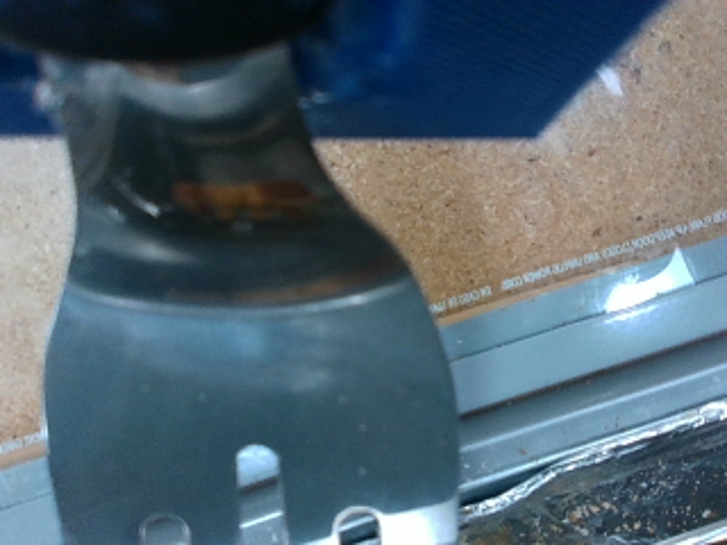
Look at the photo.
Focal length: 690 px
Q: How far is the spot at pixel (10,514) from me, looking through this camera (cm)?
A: 18.1 centimetres.
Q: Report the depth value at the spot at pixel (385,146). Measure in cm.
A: 23.6 centimetres.
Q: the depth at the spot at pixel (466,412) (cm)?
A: 17.8 centimetres.
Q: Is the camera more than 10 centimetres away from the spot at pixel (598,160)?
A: Yes.
